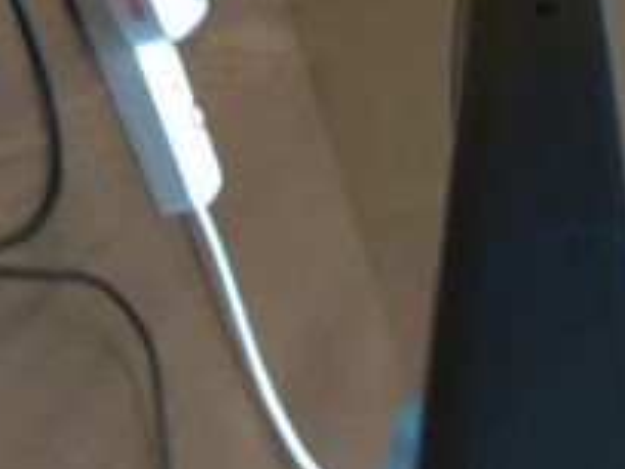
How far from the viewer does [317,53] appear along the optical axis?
3.306 ft

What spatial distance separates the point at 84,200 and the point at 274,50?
1.312 feet

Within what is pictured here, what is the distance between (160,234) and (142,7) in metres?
0.135

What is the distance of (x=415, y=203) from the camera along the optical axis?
40.73 inches

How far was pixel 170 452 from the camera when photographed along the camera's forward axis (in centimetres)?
58.6

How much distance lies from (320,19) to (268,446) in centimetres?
45.6

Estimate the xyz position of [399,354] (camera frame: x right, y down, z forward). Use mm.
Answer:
(98, 130, 1085)

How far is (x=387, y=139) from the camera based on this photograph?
1.019 m

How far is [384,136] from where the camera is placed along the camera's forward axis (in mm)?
1019

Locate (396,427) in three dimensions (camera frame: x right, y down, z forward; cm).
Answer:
(8.8, 19.6, 101.6)

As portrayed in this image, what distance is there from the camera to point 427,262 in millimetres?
1050

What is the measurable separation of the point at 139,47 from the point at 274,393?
27.1 cm

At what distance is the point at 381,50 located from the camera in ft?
3.252

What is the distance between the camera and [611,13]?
92.4cm

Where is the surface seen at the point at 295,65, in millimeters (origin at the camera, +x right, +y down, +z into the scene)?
(-11, -159, 975)

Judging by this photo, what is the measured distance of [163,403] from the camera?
23.41 inches
